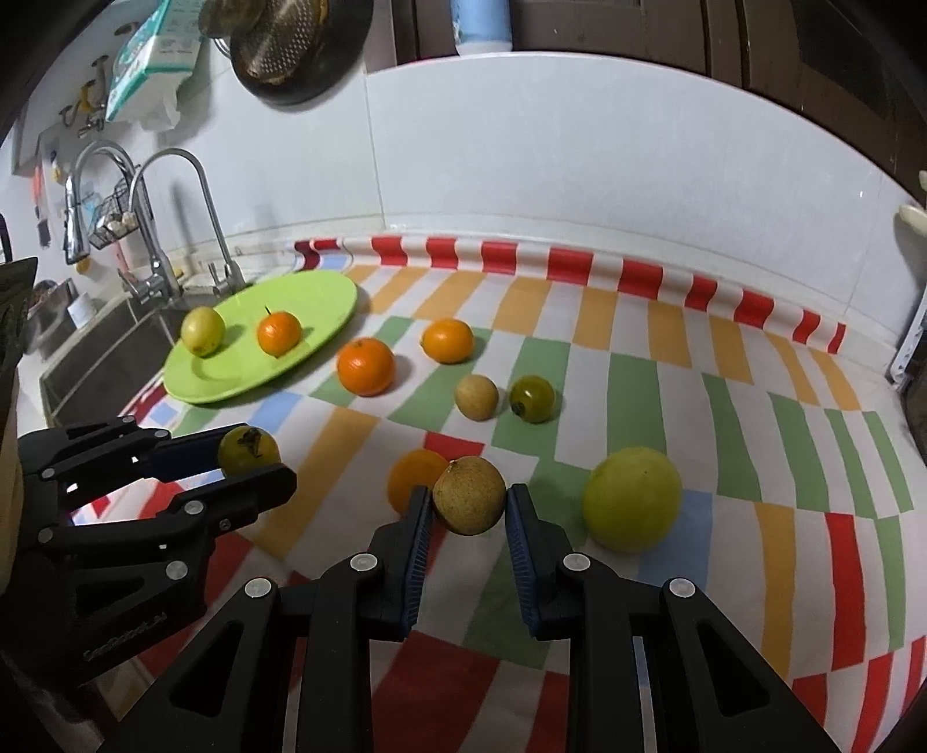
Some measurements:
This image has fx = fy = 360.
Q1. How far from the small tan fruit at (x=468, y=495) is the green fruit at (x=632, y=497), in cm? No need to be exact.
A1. 7 cm

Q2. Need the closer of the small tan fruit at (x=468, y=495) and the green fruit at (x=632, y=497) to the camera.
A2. the small tan fruit

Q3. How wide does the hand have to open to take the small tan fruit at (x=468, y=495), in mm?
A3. 24 mm

